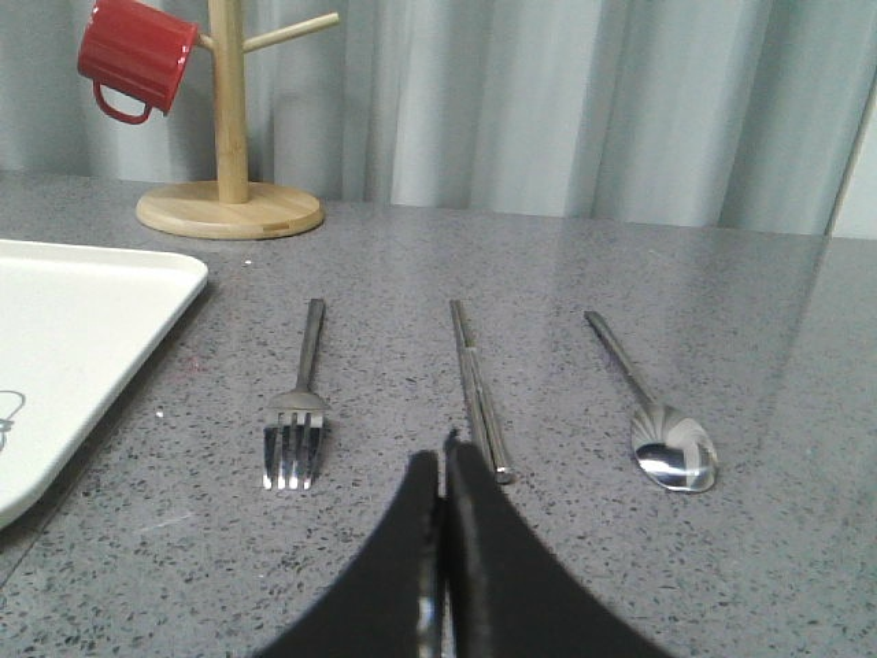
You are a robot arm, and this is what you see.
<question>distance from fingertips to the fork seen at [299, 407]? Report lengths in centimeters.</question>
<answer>The fork seen at [299, 407] is 19 centimeters away.</answer>
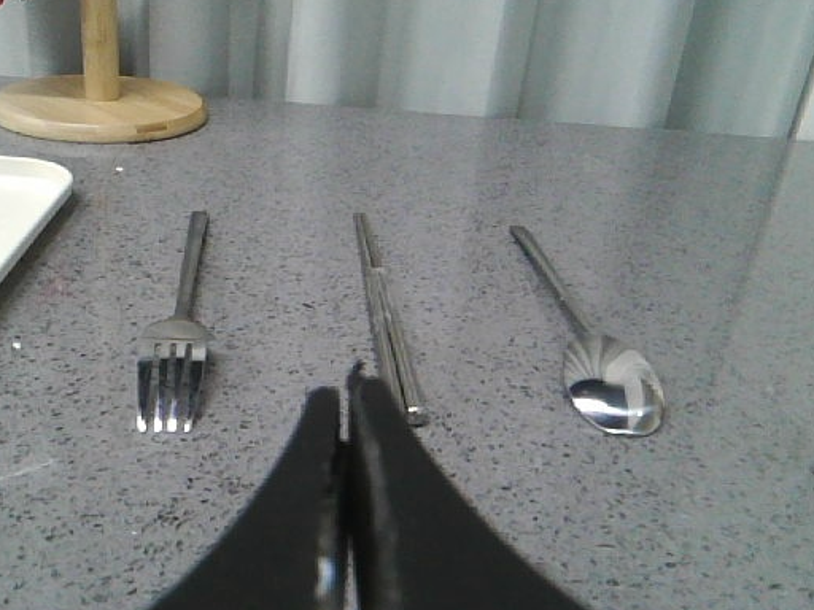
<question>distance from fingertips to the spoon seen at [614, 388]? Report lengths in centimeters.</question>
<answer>The spoon seen at [614, 388] is 21 centimeters away.</answer>
